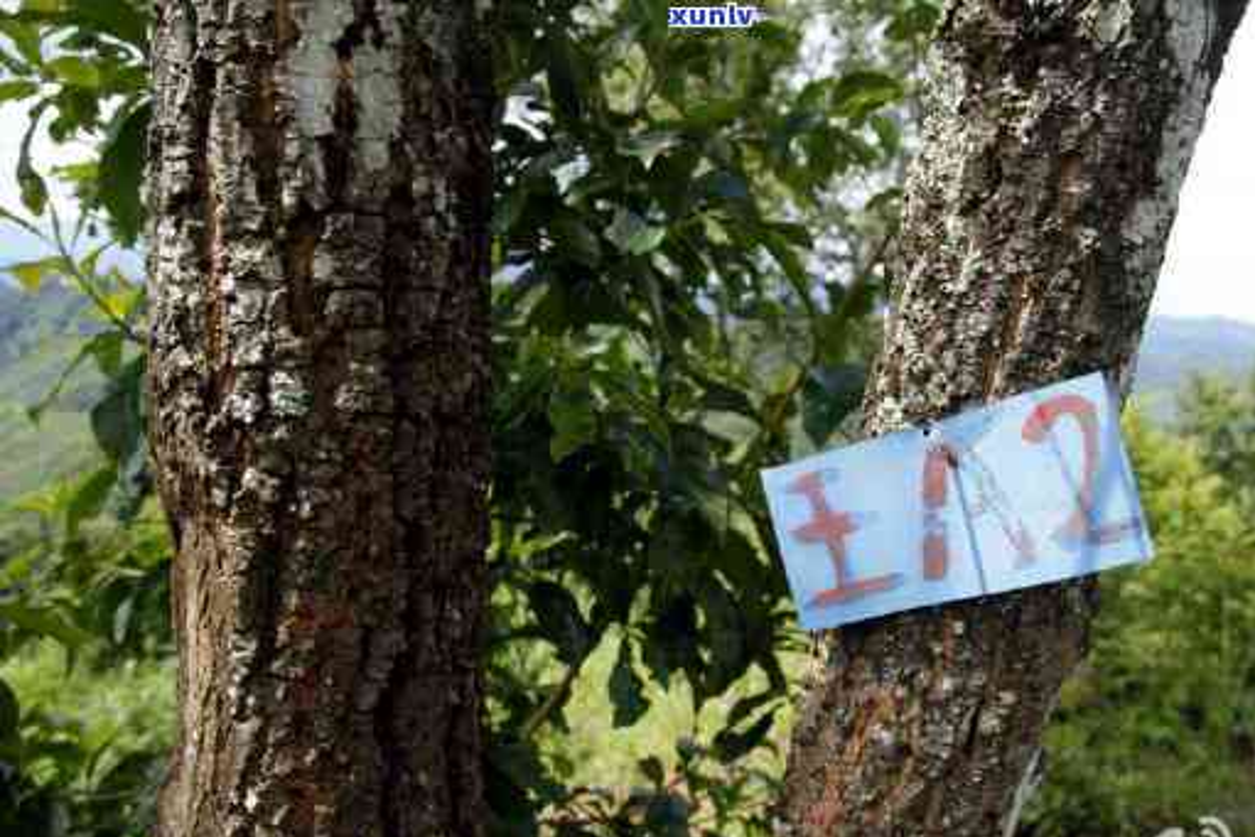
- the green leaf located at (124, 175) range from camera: 91.4cm.
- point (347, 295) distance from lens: 75.8cm.
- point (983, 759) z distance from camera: 78.4cm.
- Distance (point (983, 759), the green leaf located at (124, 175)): 66.5cm.
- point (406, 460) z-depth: 78.0cm.
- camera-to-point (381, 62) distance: 75.2cm.
